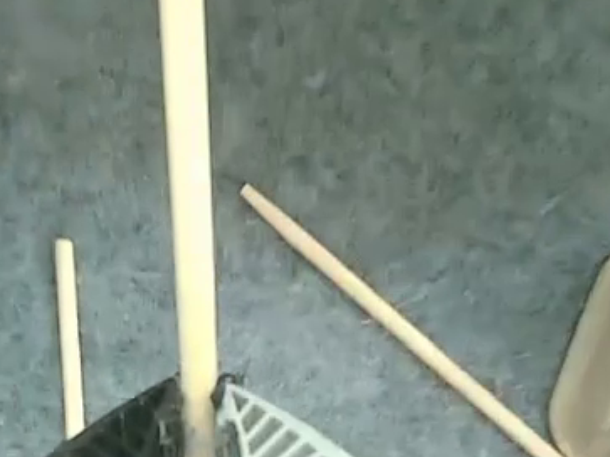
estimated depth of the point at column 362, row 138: 23 cm.
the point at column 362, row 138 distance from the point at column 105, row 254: 8 cm.
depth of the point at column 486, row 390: 23 cm.
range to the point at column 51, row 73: 22 cm.
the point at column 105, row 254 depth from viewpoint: 22 cm.
